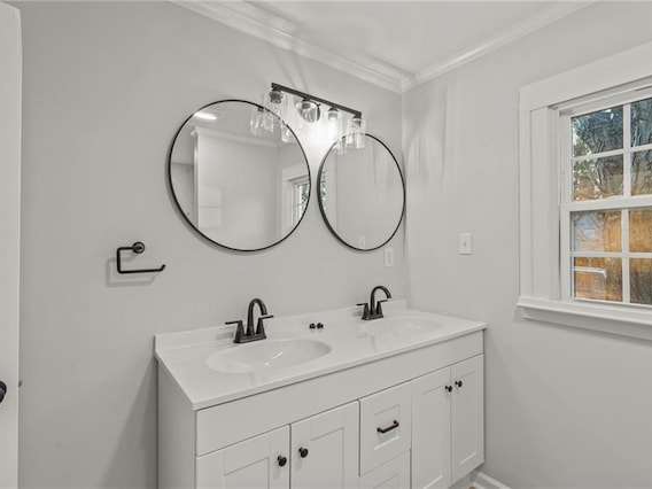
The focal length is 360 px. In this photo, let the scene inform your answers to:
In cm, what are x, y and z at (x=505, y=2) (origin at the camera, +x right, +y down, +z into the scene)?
(83, -112, 170)

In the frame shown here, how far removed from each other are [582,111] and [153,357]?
2214mm

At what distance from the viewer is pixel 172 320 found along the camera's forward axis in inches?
59.6

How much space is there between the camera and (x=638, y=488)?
1.52 metres

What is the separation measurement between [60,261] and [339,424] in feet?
3.93

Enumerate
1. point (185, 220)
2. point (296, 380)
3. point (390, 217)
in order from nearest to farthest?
point (296, 380)
point (185, 220)
point (390, 217)

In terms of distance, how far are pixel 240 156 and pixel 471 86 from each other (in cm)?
136

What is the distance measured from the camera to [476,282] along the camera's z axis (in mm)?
2047

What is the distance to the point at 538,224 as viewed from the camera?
1786 mm

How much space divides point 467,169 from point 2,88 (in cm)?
202

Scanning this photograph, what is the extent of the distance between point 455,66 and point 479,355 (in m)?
1.65

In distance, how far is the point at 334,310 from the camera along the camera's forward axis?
6.71ft

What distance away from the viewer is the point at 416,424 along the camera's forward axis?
1.63m

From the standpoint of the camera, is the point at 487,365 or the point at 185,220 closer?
the point at 185,220

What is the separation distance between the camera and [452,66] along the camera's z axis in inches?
83.9

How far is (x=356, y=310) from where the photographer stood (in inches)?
84.5

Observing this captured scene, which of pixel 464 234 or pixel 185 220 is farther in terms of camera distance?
pixel 464 234

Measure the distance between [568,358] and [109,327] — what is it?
200 cm

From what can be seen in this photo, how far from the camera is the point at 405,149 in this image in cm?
241

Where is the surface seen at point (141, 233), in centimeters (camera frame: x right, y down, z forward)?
(-76, -5, 144)

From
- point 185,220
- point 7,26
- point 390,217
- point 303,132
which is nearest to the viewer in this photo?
point 7,26

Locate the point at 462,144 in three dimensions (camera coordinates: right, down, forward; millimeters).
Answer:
(777, -577, 2097)

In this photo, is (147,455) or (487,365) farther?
(487,365)
